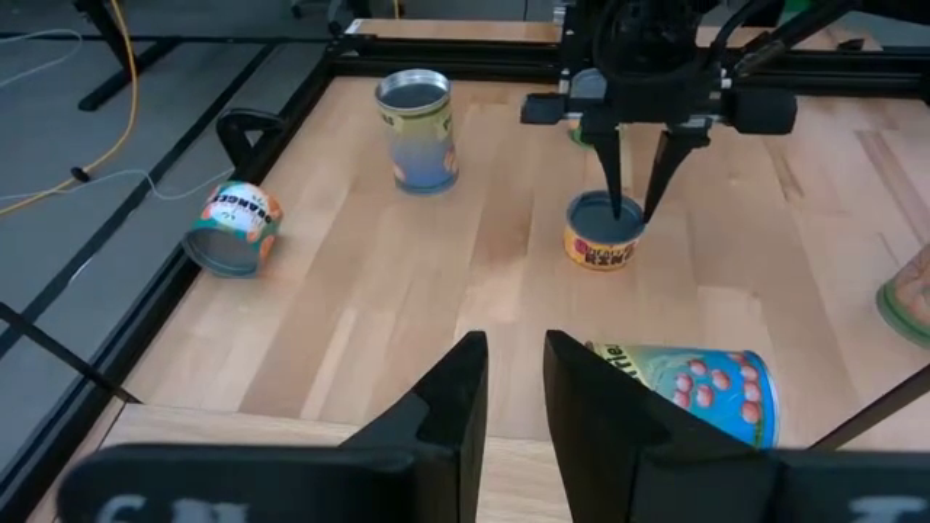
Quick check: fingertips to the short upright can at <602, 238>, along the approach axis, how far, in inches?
The short upright can at <602, 238>: 10.5 inches.
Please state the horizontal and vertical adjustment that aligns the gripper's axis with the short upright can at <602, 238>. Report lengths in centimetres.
Shift 9.6 centimetres right and 5.3 centimetres down.
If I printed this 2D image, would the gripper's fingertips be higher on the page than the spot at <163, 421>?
Yes.
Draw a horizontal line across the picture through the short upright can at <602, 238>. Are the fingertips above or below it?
The fingertips appear below the short upright can at <602, 238> in the picture.
